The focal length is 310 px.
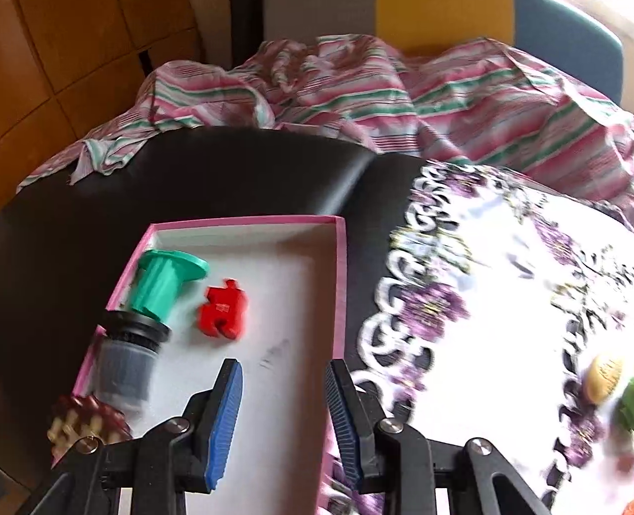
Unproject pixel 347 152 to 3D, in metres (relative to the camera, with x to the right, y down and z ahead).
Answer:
(0.043, -0.141, 0.396)

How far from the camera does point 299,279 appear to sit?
25.1cm

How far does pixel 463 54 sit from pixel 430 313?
0.612m

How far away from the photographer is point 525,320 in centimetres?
21.9

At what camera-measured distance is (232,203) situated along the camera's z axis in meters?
0.341

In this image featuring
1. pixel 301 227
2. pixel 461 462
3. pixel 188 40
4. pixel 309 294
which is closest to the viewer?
pixel 461 462

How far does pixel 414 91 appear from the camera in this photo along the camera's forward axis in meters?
0.533

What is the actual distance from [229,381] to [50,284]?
372mm

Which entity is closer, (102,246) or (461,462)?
(461,462)

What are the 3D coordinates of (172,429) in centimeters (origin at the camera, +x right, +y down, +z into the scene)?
(-3.9, 4.7, 6.8)

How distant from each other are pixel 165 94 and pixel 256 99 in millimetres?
241

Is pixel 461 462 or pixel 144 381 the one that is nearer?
pixel 461 462

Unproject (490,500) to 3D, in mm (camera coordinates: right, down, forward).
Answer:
(40, 50, 43)

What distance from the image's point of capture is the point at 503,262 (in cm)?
25.8

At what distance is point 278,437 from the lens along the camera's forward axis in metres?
0.169

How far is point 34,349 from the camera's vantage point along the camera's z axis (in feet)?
0.737

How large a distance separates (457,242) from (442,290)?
6.2 cm

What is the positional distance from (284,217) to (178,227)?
0.347ft

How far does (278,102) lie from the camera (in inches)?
23.67

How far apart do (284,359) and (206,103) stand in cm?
54.5

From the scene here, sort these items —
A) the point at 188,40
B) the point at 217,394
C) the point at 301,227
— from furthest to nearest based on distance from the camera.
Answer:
the point at 188,40 > the point at 301,227 > the point at 217,394

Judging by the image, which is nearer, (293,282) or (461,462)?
(461,462)

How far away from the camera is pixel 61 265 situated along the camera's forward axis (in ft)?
1.011
